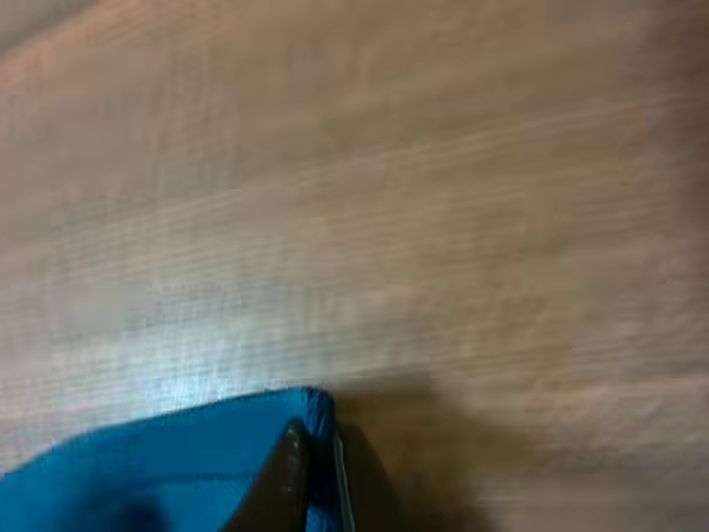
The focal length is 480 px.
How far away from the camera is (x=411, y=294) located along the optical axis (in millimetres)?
114

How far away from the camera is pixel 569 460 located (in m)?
0.095

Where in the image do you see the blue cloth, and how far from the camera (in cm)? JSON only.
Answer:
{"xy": [160, 458], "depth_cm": 12.4}

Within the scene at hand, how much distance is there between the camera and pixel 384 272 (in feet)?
0.386

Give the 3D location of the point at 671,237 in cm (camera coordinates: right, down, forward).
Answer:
(6.3, -0.6, 9.8)

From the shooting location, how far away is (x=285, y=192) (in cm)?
13.3

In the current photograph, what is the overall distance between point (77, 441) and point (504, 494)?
114mm

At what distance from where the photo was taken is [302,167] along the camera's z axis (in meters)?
0.133

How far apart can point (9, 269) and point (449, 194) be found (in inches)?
6.28

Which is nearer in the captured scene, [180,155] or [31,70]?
[180,155]

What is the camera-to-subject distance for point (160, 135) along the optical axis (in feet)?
0.513

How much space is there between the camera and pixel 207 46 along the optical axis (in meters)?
0.159

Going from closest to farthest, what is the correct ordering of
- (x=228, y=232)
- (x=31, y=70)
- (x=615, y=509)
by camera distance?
(x=615, y=509)
(x=228, y=232)
(x=31, y=70)

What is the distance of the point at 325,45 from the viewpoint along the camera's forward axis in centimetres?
14.1

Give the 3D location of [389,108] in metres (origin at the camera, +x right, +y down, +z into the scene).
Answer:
(0.009, -0.042, 0.128)

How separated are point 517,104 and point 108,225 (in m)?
0.130

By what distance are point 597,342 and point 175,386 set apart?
4.16 inches

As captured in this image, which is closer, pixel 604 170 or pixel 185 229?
pixel 604 170
